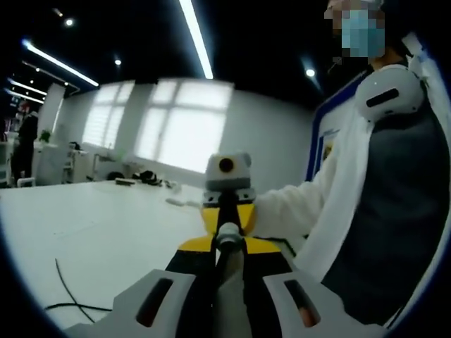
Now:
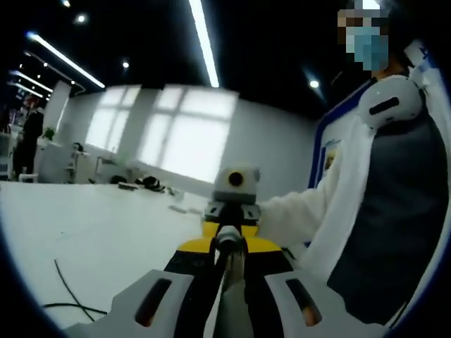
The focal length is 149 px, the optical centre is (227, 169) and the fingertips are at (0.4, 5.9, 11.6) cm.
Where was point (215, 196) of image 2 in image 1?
[209, 185]
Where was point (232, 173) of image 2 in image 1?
[222, 159]
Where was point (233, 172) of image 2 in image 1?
[223, 159]
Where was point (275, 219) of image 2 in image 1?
[273, 212]
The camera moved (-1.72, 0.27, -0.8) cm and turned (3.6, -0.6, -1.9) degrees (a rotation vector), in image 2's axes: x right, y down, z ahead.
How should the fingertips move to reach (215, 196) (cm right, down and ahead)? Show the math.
Match in image 1: (209, 185)
Lens distortion: small
Corrected for the turn = (209, 185) rotated by (-3.6, 0.6, 1.9) degrees = (210, 194)
Shift in x = 210 - 215 = -5 px, too small to triangulate
Depth by eye ~ 25.2 cm
Right of the camera ~ -2.1 cm
Down from the camera ~ 4.7 cm
Offset = (right, down, depth) - fingertips = (-2.1, 4.7, 25.2) - (0.4, 5.9, 11.6) = (-2.5, -1.2, 13.6) cm
Between the fingers? no
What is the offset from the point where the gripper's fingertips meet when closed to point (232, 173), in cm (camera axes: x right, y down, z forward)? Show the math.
Match in image 1: (222, 159)
Lens distortion: small
Corrected for the turn = (222, 159) rotated by (-3.6, 0.6, 1.9) degrees = (224, 168)
Shift in x = 224 - 232 = -8 px, too small to triangulate
Depth by eye ~ 24.9 cm
Right of the camera = (x - centre x) * depth / focal length = (232 - 227) * 24.9 / 149 = 0.8 cm
Down from the camera = (y - centre y) * depth / focal length = (173 - 169) * 24.9 / 149 = 0.7 cm
Offset = (right, down, depth) - fingertips = (0.8, 0.7, 24.9) - (0.4, 5.9, 11.6) = (0.4, -5.2, 13.3) cm
Between the fingers? no
